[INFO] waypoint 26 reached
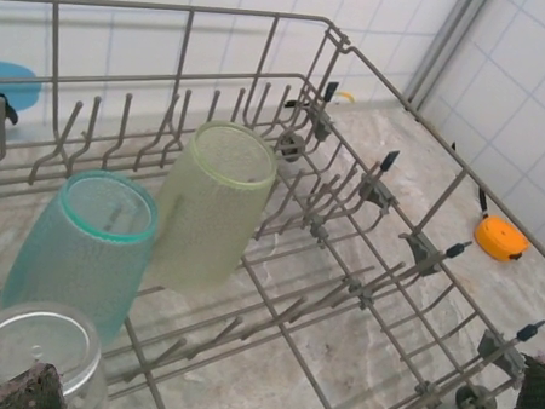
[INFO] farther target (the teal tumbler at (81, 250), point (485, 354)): point (485, 354)
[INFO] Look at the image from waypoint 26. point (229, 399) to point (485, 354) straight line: 21 cm
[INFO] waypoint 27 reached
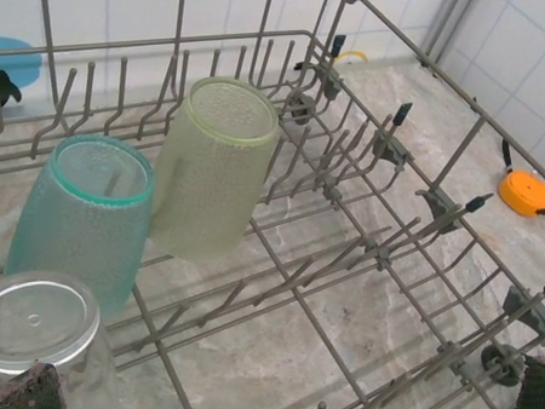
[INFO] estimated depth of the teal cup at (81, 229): 24 cm
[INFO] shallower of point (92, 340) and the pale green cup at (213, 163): point (92, 340)
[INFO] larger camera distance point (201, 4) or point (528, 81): point (528, 81)
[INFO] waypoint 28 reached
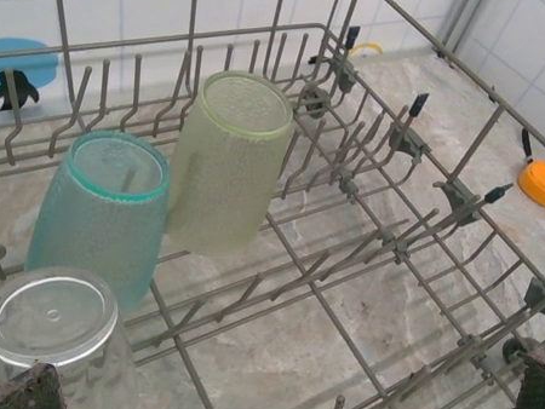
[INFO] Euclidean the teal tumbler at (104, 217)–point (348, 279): 20 cm
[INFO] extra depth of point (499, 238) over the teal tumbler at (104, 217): 24 cm
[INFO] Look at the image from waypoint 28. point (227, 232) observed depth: 33 cm
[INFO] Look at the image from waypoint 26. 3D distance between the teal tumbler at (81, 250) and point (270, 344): 20 cm
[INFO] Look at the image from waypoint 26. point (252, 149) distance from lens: 32 cm
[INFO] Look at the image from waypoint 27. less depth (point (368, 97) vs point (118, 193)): point (118, 193)
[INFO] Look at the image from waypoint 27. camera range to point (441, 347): 36 cm
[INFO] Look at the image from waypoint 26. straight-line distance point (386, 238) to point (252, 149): 27 cm
